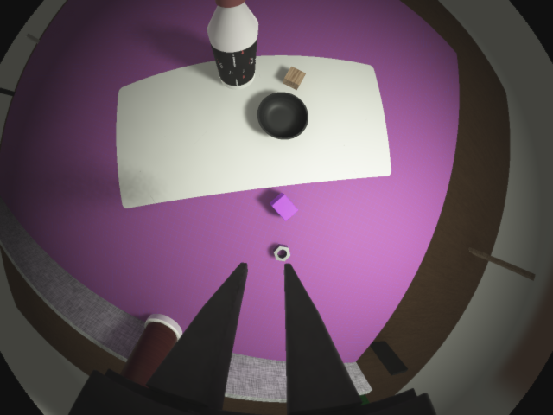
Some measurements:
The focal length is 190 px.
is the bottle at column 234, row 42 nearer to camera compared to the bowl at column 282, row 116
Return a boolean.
True

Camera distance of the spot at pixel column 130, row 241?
29.6 cm

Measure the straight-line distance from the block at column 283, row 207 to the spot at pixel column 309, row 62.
27.4 cm

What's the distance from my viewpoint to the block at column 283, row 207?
29.4 cm

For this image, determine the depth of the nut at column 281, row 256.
33.3 cm

